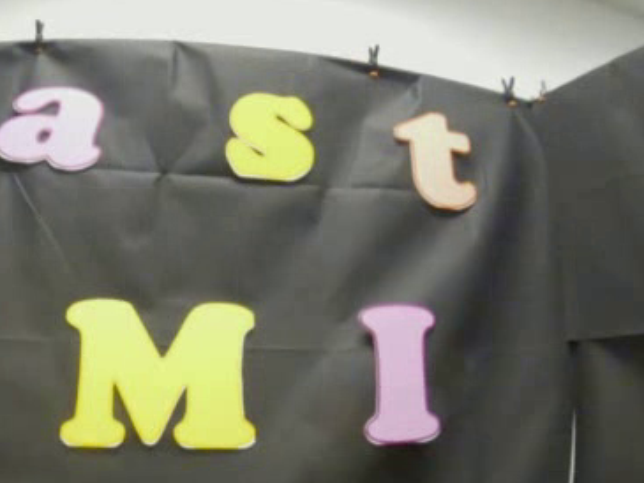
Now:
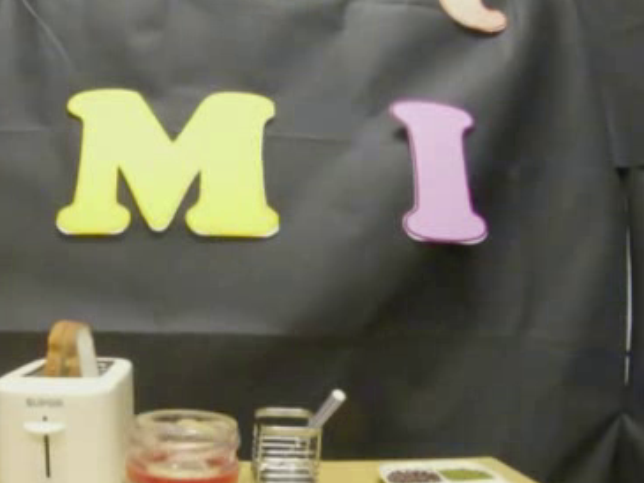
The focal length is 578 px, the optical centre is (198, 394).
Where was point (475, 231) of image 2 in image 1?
[429, 431]
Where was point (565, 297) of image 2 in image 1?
[510, 472]
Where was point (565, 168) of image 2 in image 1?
[518, 349]
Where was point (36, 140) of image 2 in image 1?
[38, 350]
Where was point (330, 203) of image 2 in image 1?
[301, 414]
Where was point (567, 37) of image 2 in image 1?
[534, 200]
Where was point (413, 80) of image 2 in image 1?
[383, 275]
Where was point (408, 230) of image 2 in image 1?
[369, 435]
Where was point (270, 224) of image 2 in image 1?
[248, 437]
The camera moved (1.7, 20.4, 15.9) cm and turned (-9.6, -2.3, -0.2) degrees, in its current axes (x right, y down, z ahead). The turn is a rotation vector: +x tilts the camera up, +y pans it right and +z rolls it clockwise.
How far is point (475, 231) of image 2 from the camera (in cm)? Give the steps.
In image 1: (429, 431)
Lens distortion: too large to triangulate
Depth by eye ≈ 82.3 cm
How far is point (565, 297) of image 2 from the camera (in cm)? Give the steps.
In image 1: (510, 472)
Lens distortion: too large to triangulate
Depth by eye ≈ 84.9 cm
